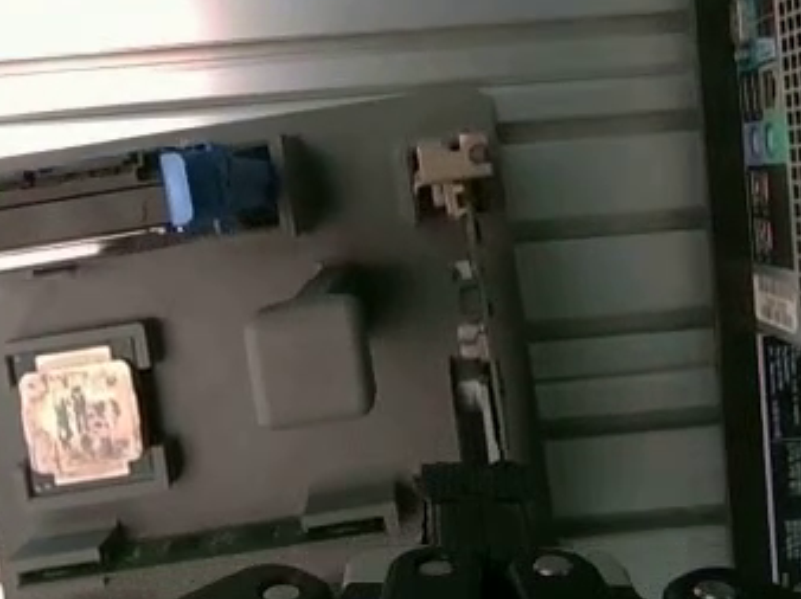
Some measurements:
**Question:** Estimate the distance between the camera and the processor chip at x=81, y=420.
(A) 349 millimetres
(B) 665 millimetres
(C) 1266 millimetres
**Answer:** (A) 349 millimetres

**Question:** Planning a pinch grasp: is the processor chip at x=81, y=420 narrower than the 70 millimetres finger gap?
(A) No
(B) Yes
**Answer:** (B) Yes

